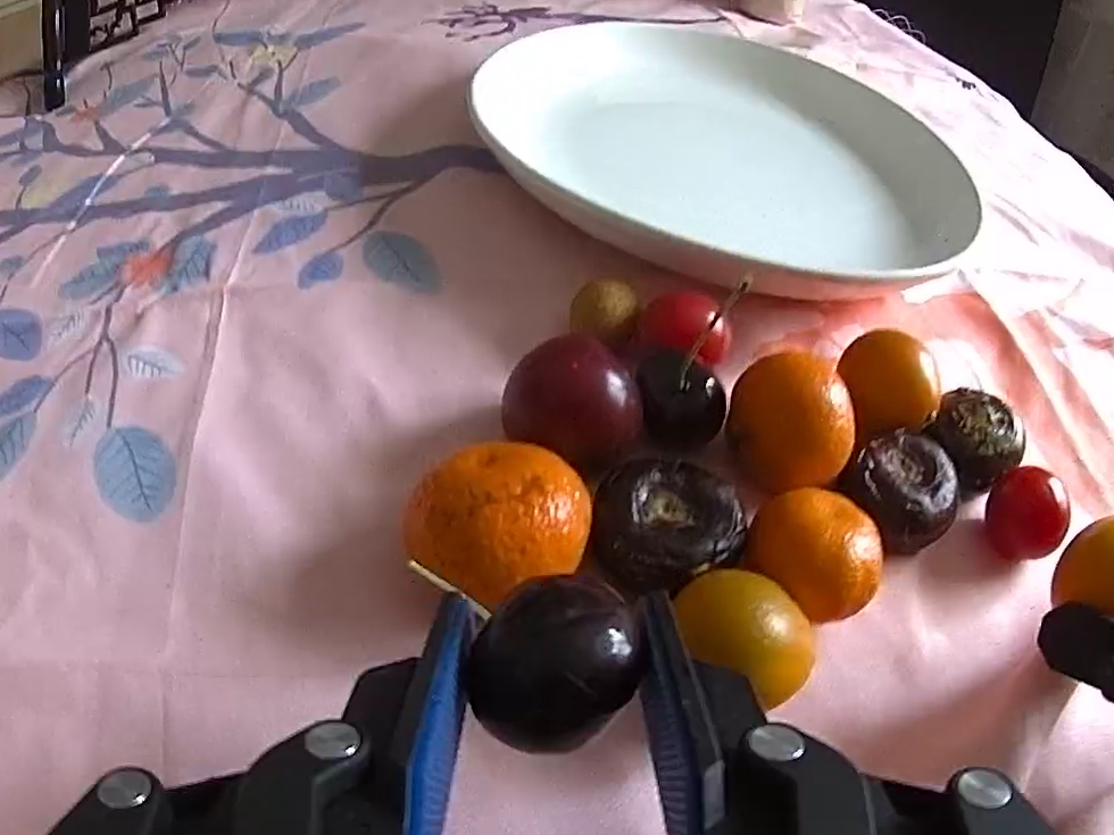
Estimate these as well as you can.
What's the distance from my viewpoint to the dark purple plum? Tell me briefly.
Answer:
Roughly 10.4 cm.
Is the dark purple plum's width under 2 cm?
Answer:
No.
